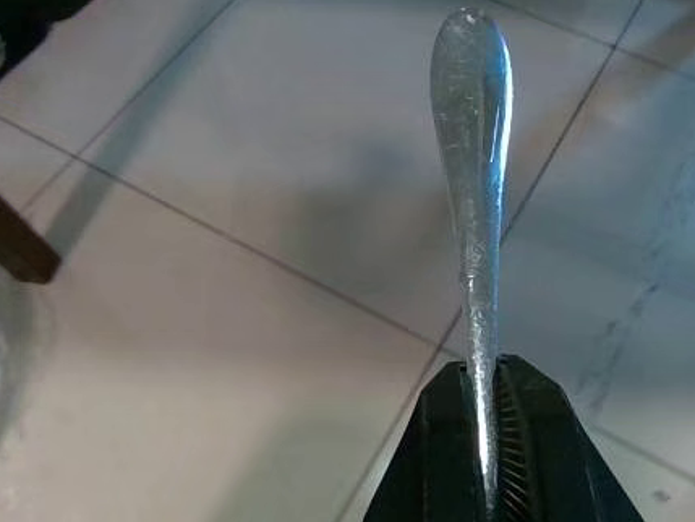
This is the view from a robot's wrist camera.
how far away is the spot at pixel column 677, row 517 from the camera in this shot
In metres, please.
The camera is 0.63 meters from the spot at pixel column 677, row 517.

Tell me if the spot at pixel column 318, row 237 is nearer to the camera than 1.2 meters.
Yes

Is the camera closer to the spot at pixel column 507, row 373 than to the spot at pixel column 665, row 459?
Yes

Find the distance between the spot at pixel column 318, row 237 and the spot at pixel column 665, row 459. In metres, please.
0.47 meters

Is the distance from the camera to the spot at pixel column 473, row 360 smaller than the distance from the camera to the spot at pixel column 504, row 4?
Yes

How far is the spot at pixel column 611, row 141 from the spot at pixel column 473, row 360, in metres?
Around 0.84 meters.

